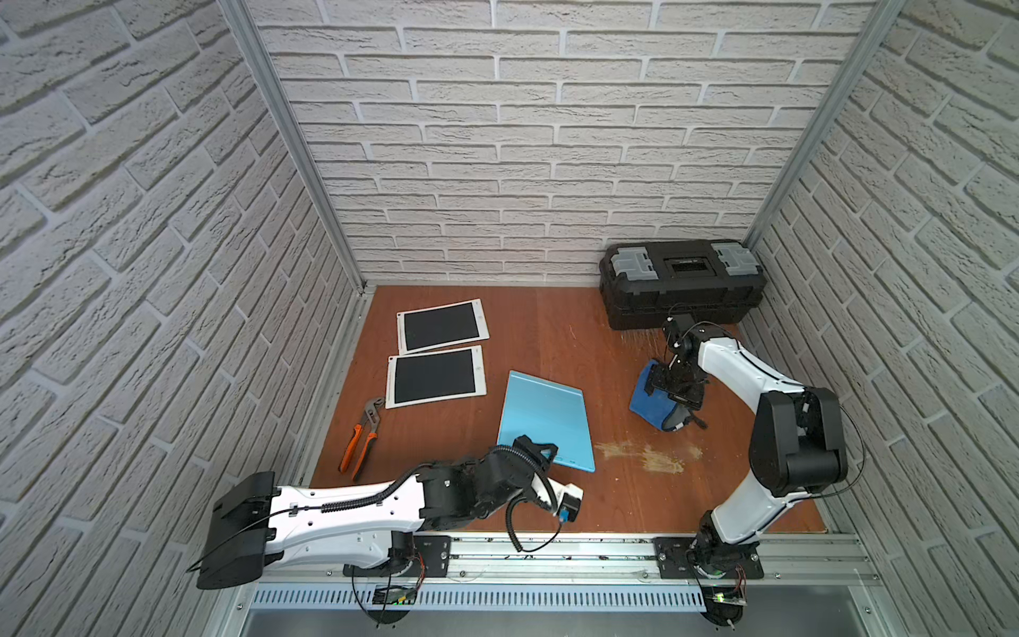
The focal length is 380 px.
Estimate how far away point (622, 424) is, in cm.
93.8
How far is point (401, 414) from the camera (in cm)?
95.2
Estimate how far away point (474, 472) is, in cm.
56.3
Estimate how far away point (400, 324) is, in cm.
111.6
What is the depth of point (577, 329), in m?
1.122
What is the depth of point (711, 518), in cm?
67.1
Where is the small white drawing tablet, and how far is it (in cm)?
(446, 325), 112.6 cm
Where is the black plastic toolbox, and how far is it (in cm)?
(646, 284), 99.9 cm
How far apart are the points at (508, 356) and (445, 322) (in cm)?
22.1
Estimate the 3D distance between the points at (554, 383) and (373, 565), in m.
0.525
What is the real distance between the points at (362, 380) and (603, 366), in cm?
63.7
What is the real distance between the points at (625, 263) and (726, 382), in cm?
50.4
